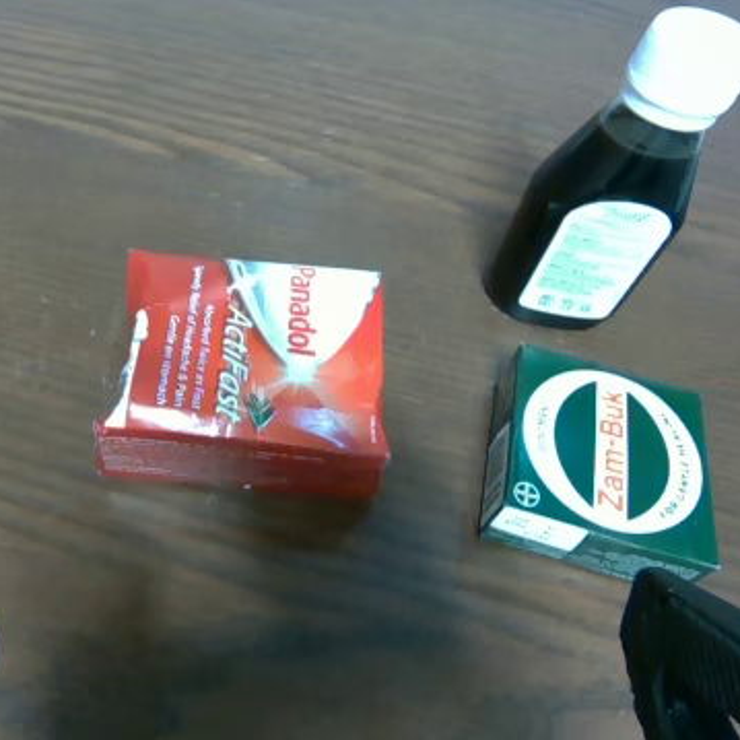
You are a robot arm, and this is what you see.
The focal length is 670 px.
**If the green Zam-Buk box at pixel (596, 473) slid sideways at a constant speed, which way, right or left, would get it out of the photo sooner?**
right

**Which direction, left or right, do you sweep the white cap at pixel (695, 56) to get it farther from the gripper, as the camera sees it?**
right

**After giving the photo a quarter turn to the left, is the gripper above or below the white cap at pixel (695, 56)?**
below

